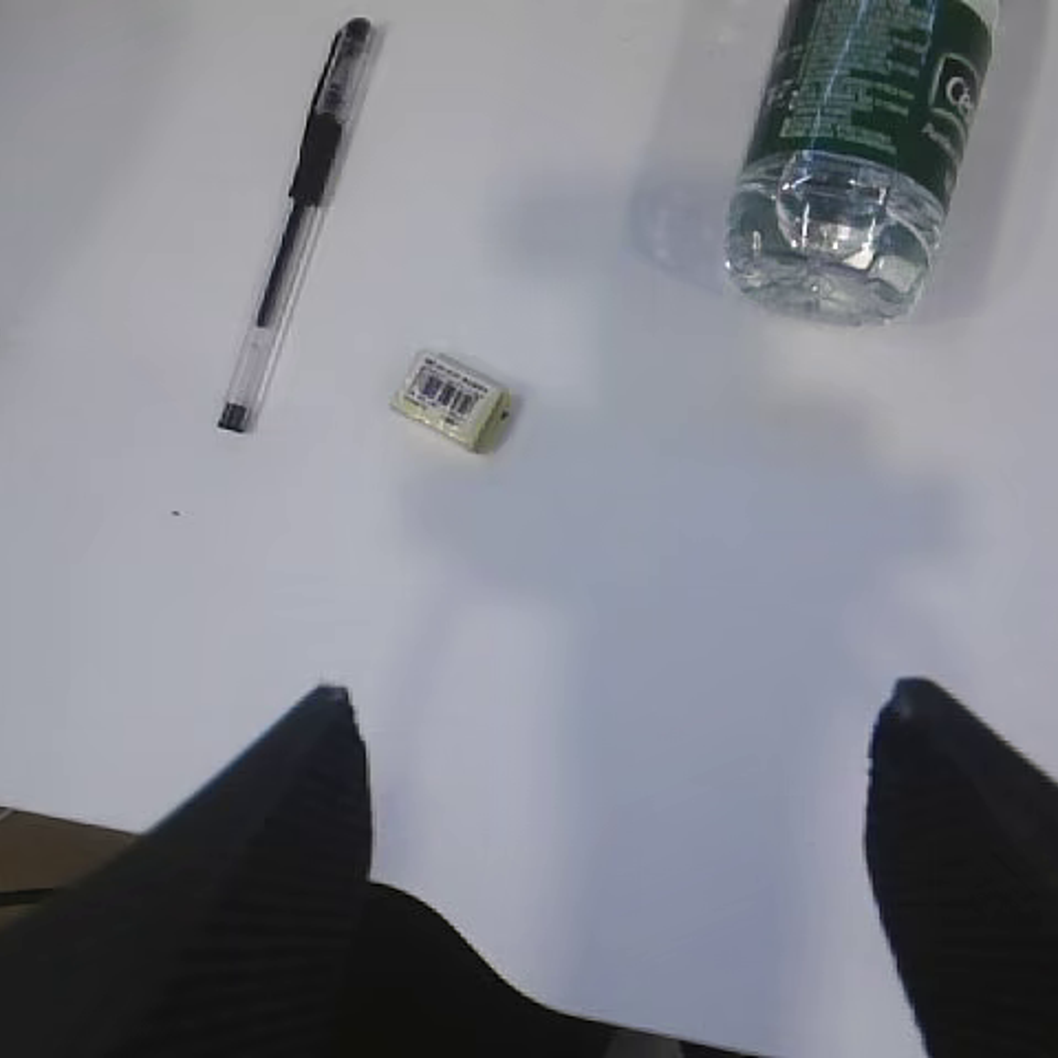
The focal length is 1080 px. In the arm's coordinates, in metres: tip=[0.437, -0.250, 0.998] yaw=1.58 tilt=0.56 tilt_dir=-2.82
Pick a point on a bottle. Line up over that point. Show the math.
Bottle: at (869, 109)
Where the gripper would land: (731, 639)
Offset right in the picture ≈ 0.042 m
Offset up in the picture ≈ 0.142 m
Picture right, in the arm's axes = (cos(yaw), sin(yaw)) = (cos(1.58), sin(1.58)) = (-0.009, 1.000)
Picture up, in the arm's axes = (-sin(yaw), cos(yaw)) = (-1.000, -0.009)
Move = offset right * picture right + offset up * picture up = 0.042 * (-0.009, 1.000) + 0.142 * (-1.000, -0.009) = (-0.142, 0.041) m
Goal = tip + move = (0.437, -0.250) + (-0.142, 0.041) = (0.295, -0.209) m
Distance to move = sqrt((-0.142)^2 + 0.041^2) = 0.148 m
Already lined up (within 0.02 m)? 0.148 >= 0.02, so no
